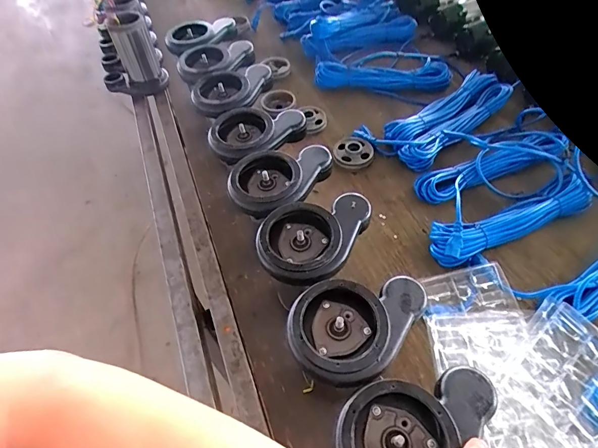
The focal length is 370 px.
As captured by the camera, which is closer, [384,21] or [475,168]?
[475,168]

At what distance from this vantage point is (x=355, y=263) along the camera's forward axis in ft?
2.23

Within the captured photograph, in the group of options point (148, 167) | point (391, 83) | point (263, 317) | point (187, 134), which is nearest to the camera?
point (263, 317)

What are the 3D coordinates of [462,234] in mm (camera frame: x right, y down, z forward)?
(282, 19, 638)

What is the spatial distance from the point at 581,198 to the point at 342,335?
601mm

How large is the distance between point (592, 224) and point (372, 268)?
17.29 inches

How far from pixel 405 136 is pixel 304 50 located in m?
0.58

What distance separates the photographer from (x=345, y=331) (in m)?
0.43

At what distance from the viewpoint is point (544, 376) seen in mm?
492

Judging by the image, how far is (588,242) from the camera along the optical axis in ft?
2.23

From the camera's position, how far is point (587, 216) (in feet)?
2.38

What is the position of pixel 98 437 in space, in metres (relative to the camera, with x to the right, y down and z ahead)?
(-0.112, 0.119, 0.206)

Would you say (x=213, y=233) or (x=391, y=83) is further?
(x=391, y=83)

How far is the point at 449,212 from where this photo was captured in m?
0.75

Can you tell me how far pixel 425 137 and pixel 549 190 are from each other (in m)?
0.27

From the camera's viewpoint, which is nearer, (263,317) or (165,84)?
(263,317)

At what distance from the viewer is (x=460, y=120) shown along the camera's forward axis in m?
0.88

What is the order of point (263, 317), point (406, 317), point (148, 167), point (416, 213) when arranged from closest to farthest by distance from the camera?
point (406, 317), point (263, 317), point (416, 213), point (148, 167)

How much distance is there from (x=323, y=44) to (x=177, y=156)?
0.58m

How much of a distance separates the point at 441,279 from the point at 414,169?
30.8 centimetres

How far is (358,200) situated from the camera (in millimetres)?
533

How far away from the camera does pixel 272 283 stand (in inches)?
26.09

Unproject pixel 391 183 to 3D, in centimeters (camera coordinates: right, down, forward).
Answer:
(19.9, -8.7, 79.6)
